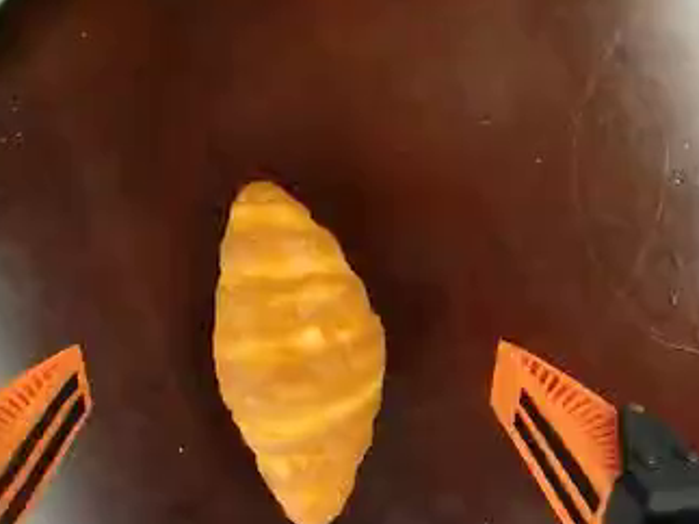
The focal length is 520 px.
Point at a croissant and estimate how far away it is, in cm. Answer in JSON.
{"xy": [299, 334], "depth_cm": 18.7}
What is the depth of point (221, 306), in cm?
20.2
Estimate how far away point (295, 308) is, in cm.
18.9
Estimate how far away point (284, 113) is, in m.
0.221
